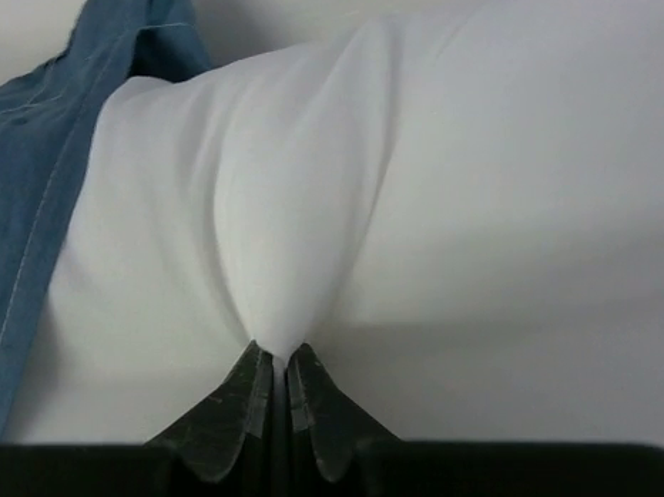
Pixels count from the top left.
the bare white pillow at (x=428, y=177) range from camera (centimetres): 17
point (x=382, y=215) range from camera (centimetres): 17
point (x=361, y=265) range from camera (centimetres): 17
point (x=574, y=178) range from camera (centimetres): 17
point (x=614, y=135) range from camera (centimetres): 17
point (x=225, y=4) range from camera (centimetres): 26
